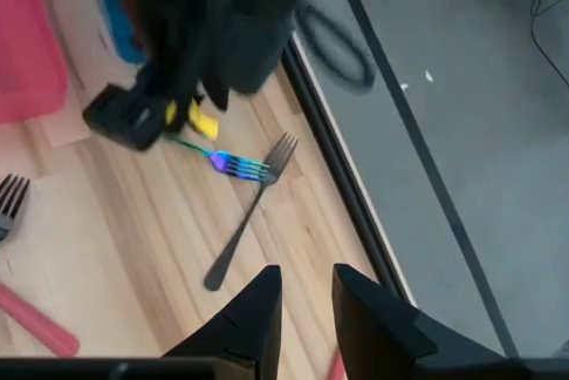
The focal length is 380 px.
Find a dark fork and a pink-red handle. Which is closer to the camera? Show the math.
Dark fork: at (281, 153), depth ≈ 47.3 cm
Pink-red handle: at (62, 344), depth ≈ 35.3 cm
Comparison: 35.3 < 47.3
Closer to the camera: pink-red handle
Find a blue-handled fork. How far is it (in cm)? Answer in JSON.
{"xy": [232, 164], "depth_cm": 44.9}
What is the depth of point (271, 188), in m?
0.464
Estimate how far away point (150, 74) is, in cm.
26.9
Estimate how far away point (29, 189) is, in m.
0.368
